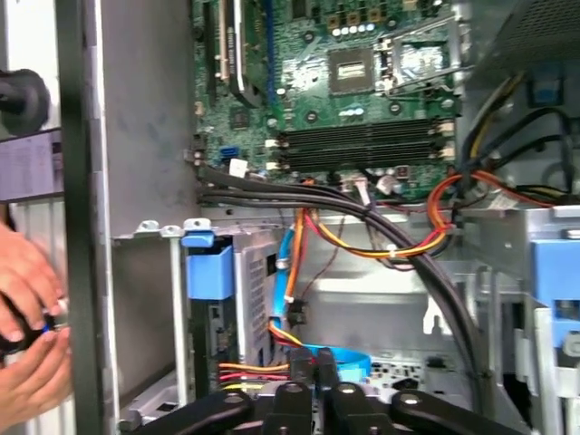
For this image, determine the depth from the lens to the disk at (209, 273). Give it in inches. approx. 8.3 inches
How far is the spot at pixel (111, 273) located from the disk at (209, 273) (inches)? approx. 2.5 inches
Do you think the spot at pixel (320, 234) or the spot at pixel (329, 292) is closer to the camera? the spot at pixel (320, 234)
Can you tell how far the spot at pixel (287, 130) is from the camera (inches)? approx. 13.4 inches
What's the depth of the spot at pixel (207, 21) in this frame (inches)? approx. 14.0 inches
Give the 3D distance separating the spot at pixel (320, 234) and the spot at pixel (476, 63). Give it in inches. approx. 6.7 inches
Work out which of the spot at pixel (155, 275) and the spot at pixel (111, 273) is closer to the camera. the spot at pixel (111, 273)
